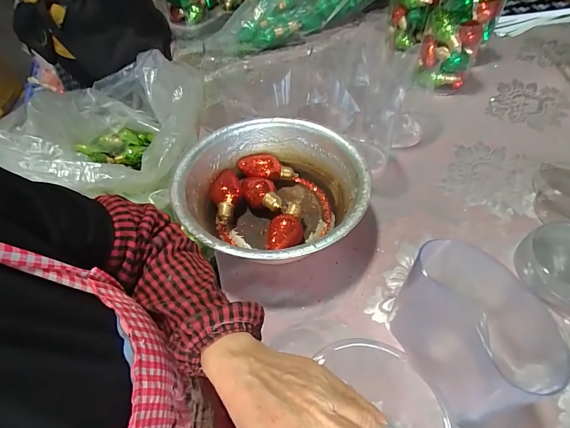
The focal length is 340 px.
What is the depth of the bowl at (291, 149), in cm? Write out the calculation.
Opposite edges: (169, 190), (371, 190)
True size ≈ 31.6 cm
Size in the image = 371 - 169 = 202 px
Distance from the camera = focal length * true size / size in the image = 340 * 31.6 / 202 = 53.2 cm
